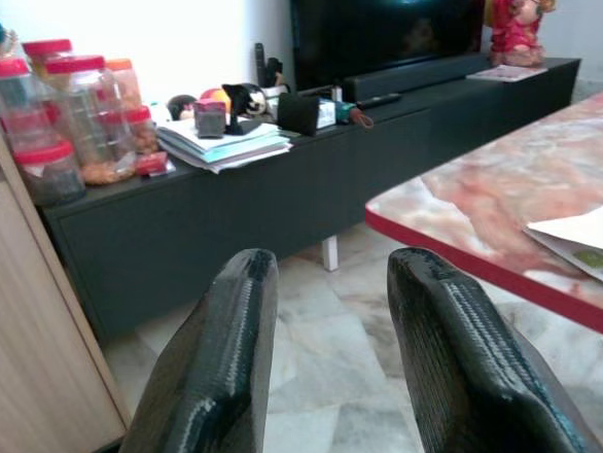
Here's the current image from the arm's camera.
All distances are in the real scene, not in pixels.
Measured point to point, the spot at (91, 113) and the spot at (60, 430) are 624 millimetres apart.
The camera sees the spot at (229, 286) at a depth of 74 millimetres.
Of the spot at (601, 374) and the spot at (91, 113), the more remote from the camera is the spot at (601, 374).
The spot at (103, 238) is at a depth of 858 millimetres.
Taking depth into account, the spot at (507, 286) and the spot at (109, 149) are 859 millimetres apart.
The front-to-back separation from the spot at (507, 286) back to the spot at (60, 430) is 505 millimetres.
The spot at (109, 149) has a depth from the camera of 901 millimetres.
